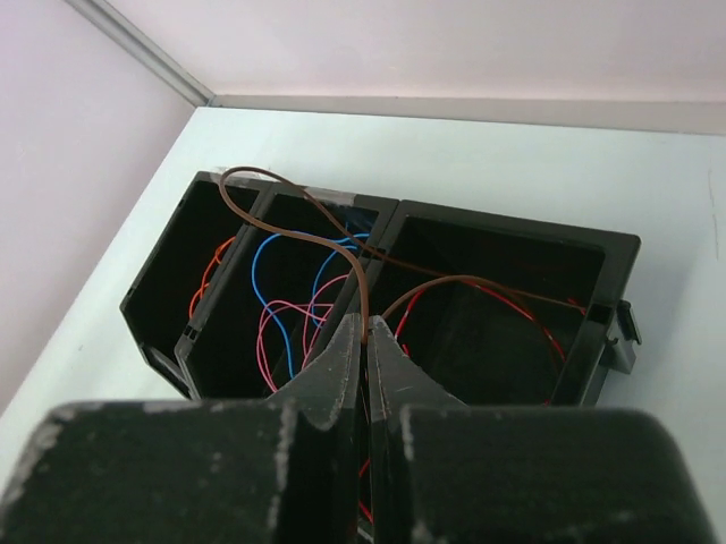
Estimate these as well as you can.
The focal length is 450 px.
Could you figure out which of the surface at (298,211) and the surface at (656,204) is farther away? -> surface at (298,211)
Which has the larger depth value, the surface at (420,274) or the surface at (169,330)? -> surface at (169,330)
Check whether the distance from the camera to the surface at (2,154) exceeds 30 centimeters. Reply YES or NO. -> YES
Estimate the distance between the camera and the surface at (708,306). In cm, please. Just the number. -> 21.4
